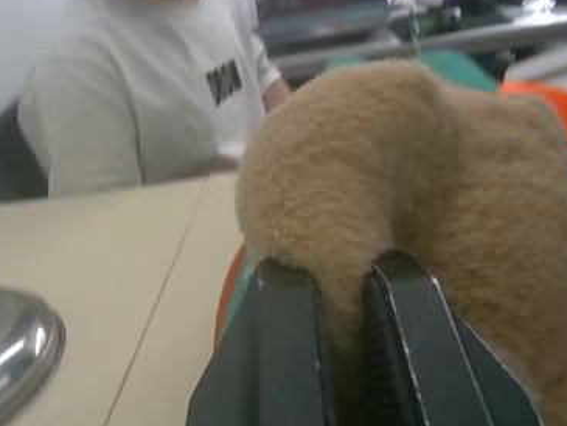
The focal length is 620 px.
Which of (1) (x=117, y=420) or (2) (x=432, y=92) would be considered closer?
(2) (x=432, y=92)

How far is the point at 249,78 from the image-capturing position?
3.385 feet

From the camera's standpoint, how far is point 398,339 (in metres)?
0.07

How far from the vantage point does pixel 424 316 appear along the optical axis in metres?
0.07

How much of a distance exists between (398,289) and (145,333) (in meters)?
0.49

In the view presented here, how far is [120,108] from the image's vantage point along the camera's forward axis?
859 mm

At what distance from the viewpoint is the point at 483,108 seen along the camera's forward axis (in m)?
0.12

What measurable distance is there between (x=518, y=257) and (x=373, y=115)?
34mm

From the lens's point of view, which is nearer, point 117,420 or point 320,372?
point 320,372

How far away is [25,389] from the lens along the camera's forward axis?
1.528 ft

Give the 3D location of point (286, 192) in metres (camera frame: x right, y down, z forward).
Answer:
(0.000, -0.003, 0.095)

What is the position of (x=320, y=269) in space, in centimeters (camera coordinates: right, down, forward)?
(0.5, 0.8, 8.4)

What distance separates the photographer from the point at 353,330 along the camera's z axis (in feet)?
0.27

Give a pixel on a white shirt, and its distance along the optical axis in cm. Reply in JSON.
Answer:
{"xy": [151, 47], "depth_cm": 88.0}

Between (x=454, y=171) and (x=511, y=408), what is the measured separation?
0.181 feet

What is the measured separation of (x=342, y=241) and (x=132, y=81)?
0.82 m

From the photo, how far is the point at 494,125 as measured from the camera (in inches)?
4.64

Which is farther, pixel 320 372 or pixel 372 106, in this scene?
pixel 372 106
